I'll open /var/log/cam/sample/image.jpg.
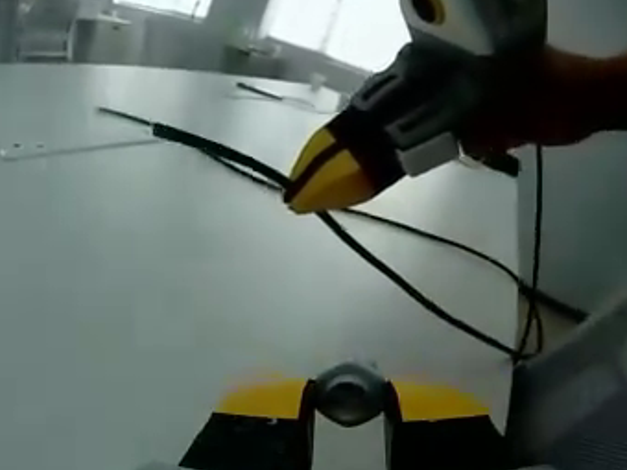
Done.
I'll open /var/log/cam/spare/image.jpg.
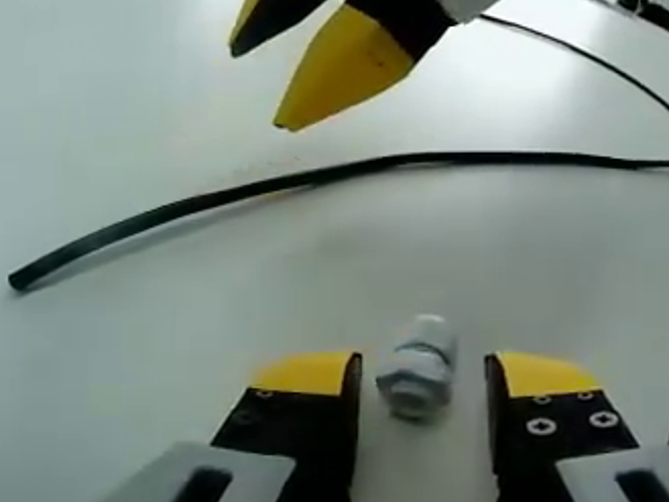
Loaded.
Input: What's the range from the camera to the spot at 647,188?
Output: approximately 253 millimeters
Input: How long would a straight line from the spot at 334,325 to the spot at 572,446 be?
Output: approximately 96 millimeters
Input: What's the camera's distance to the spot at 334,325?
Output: approximately 153 millimeters
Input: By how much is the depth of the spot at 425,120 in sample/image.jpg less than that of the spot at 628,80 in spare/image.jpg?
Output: 237 millimeters
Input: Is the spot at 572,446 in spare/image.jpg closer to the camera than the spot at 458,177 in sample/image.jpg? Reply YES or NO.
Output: YES
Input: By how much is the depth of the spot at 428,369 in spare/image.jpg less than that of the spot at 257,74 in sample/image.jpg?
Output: 2564 millimeters
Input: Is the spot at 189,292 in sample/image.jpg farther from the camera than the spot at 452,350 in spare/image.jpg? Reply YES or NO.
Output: YES
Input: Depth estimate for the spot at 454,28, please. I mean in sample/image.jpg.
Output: approximately 169 millimeters
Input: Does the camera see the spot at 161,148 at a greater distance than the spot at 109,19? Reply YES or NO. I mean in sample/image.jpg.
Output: NO
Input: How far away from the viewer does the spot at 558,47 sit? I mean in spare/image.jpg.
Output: approximately 457 millimeters
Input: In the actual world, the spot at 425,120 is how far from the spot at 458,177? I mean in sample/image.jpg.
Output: approximately 973 millimeters
